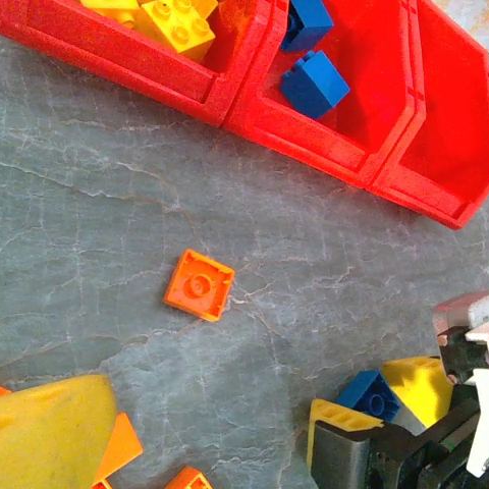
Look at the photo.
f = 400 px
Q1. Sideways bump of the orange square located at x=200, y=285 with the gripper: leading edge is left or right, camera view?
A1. left

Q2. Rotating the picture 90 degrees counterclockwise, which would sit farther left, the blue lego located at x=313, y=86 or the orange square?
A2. the blue lego

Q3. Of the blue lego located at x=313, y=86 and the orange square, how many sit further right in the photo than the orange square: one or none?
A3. one

